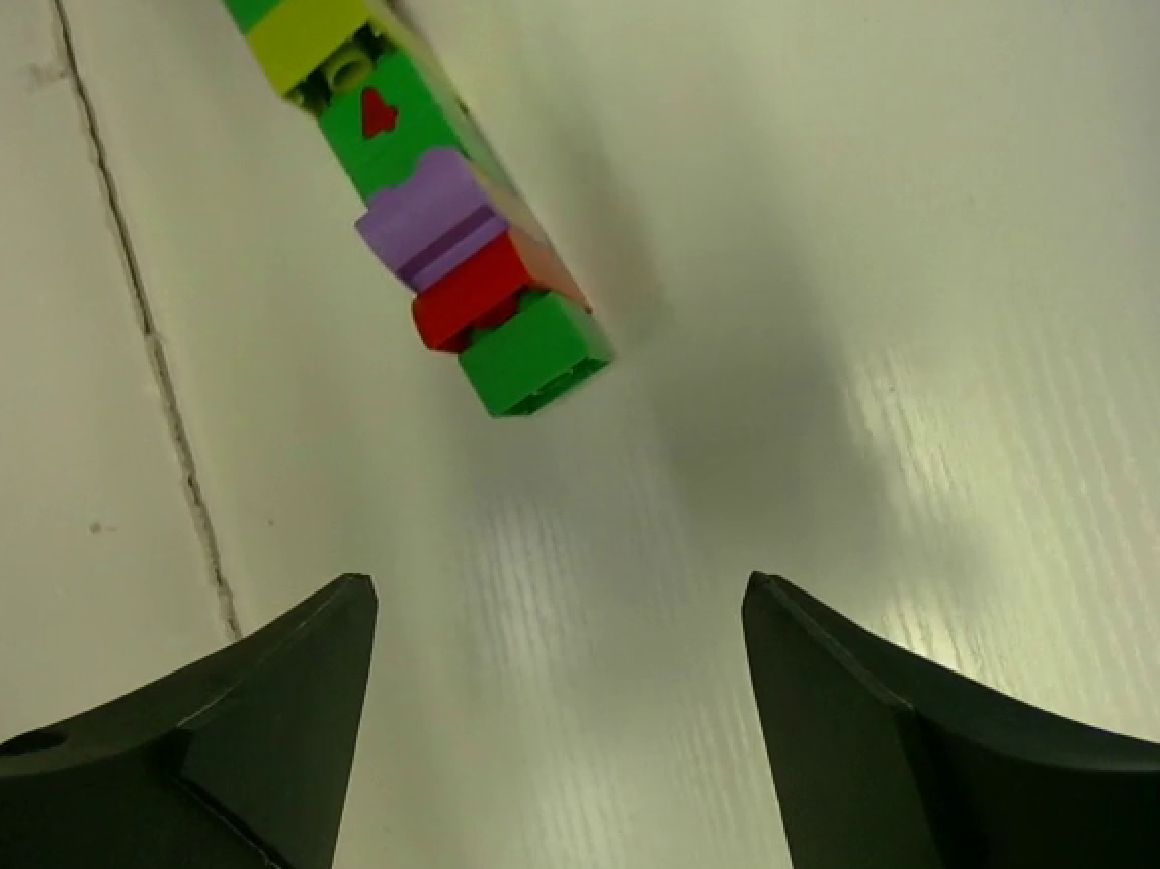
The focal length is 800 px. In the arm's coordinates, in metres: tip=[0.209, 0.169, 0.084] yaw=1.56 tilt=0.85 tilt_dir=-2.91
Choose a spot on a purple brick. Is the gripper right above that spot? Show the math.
Purple brick: pixel (428, 223)
Spot straight below the gripper: (646, 541)
Offset right in the image ≈ -0.044 m
Offset up in the image ≈ 0.085 m
Image right, in the arm's axes = (cos(yaw), sin(yaw)) = (cos(1.56), sin(1.56)) = (0.011, 1.000)
Image up, in the arm's axes = (-sin(yaw), cos(yaw)) = (-1.000, 0.011)
Move = offset right × image right + offset up × image up = -0.044 × (0.011, 1.000) + 0.085 × (-1.000, 0.011) = (-0.085, -0.043) m
Goal = tip + move = (0.209, 0.169) + (-0.085, -0.043) = (0.124, 0.126) m
Length of the move = √((-0.085)² + (-0.043)²) = 0.095 m
Lined up (within 0.02 m)? 0.095 ≥ 0.02, so no
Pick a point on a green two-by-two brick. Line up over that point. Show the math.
Green two-by-two brick: pixel (549, 349)
Spot straight below the gripper: (646, 541)
Offset right in the image ≈ -0.018 m
Offset up in the image ≈ 0.054 m
Image right, in the arm's axes = (cos(yaw), sin(yaw)) = (cos(1.56), sin(1.56)) = (0.011, 1.000)
Image up, in the arm's axes = (-sin(yaw), cos(yaw)) = (-1.000, 0.011)
Move = offset right × image right + offset up × image up = -0.018 × (0.011, 1.000) + 0.054 × (-1.000, 0.011) = (-0.054, -0.017) m
Goal = tip + move = (0.209, 0.169) + (-0.054, -0.017) = (0.155, 0.152) m
Length of the move = √((-0.054)² + (-0.017)²) = 0.057 m
Lined up before the move (within 0.02 m)? 0.057 ≥ 0.02, so no
